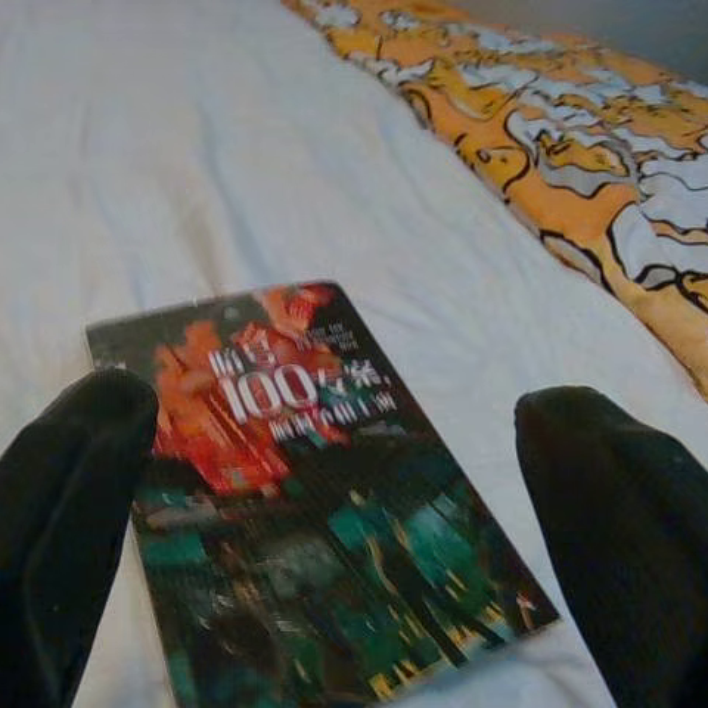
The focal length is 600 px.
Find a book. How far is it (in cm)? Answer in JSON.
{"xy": [328, 561], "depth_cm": 22.5}
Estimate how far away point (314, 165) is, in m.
0.518
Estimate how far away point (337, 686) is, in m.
0.197
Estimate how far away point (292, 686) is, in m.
0.195
